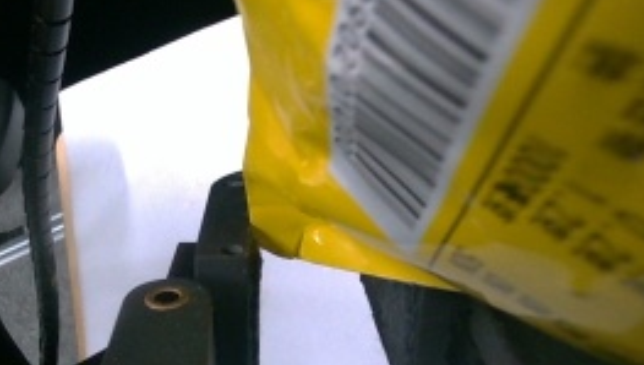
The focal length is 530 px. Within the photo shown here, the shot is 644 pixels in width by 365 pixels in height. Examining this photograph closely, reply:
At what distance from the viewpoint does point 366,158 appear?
0.203ft

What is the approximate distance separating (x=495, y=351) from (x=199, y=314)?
0.037m

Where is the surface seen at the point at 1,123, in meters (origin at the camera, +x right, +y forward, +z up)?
(-0.147, 0.229, 0.027)

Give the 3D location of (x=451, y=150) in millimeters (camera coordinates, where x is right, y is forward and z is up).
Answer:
(12, 52, 3)

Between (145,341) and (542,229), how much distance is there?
1.90 inches

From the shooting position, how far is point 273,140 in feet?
0.245

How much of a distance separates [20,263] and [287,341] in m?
1.144

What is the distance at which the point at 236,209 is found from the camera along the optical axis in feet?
0.307

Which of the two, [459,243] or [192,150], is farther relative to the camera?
[192,150]

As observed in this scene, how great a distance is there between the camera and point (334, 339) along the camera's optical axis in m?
0.203

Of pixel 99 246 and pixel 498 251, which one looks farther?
pixel 99 246

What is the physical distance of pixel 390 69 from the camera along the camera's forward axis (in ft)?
0.168

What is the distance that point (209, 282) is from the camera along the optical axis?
0.260ft

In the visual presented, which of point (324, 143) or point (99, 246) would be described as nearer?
point (324, 143)

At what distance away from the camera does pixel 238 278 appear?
0.079m

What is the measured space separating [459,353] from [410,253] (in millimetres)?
21

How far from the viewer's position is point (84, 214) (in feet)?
0.879
